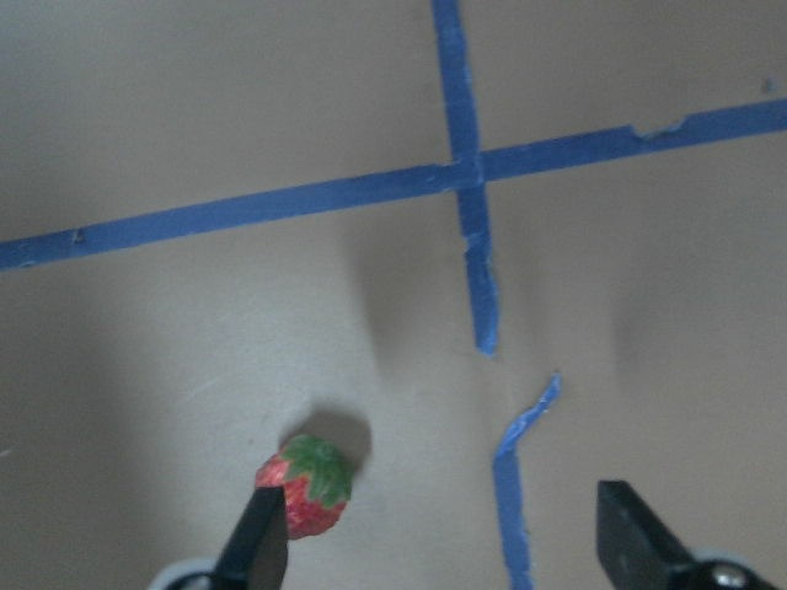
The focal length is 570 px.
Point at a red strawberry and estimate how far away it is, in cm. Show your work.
Pixel: (312, 472)
Edges: (284, 446), (333, 524)
Size in the image = sqrt((333 - 284)^2 + (524 - 446)^2) = 92 px
Actual size: about 3.3 cm
Depth = focal length * actual size / size in the image = 570 * 3.3 / 92 = 20.4 cm
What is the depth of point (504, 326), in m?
0.20
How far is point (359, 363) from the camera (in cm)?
20.1
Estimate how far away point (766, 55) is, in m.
0.18
